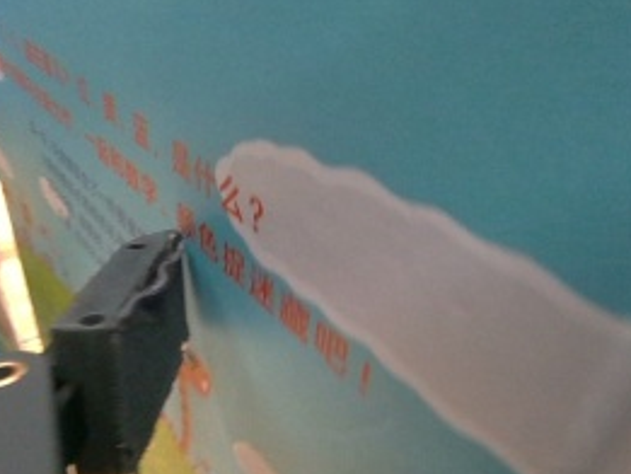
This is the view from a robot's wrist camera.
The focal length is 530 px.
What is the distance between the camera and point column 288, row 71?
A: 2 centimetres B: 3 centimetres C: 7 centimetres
C

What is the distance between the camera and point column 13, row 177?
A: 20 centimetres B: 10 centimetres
A

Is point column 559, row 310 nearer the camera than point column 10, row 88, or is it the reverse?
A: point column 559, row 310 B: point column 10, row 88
A

